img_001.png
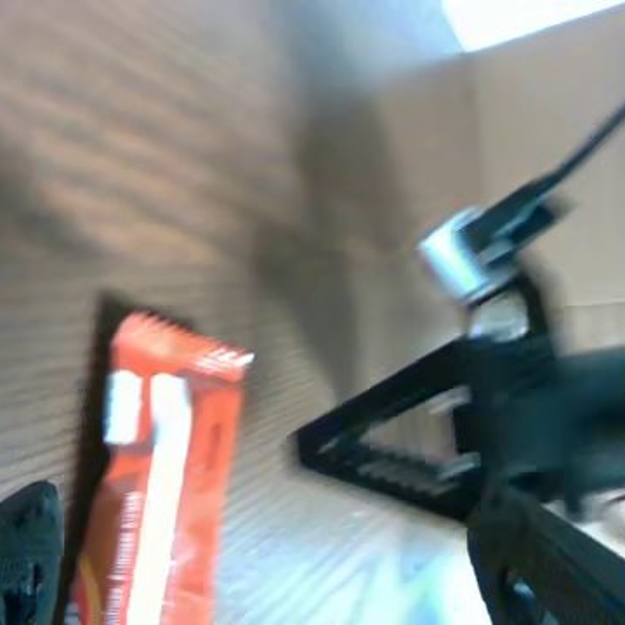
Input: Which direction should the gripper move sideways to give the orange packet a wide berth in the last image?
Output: right
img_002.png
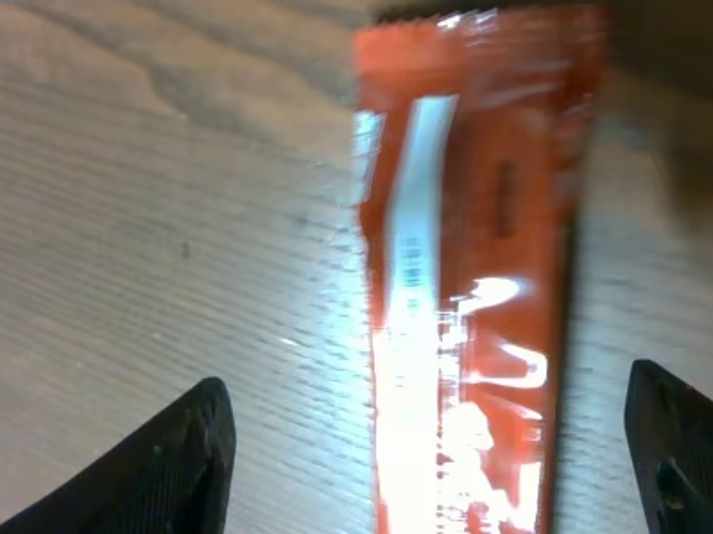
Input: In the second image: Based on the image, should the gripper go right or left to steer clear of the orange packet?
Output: left
